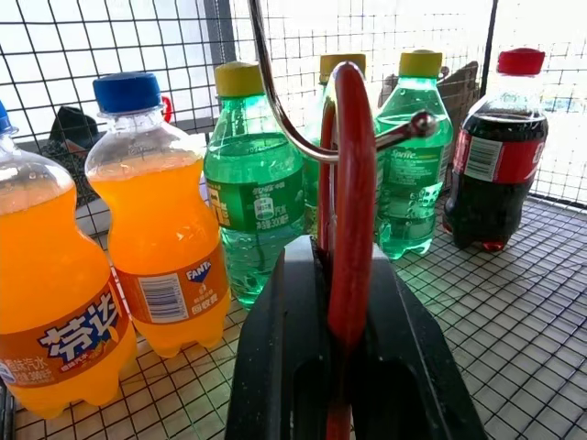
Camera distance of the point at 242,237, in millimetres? 251
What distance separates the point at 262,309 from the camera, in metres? 0.069
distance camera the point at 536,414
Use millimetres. 203
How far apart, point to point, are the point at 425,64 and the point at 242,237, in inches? 7.6
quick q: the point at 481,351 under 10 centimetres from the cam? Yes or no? No
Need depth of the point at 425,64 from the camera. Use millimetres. 279
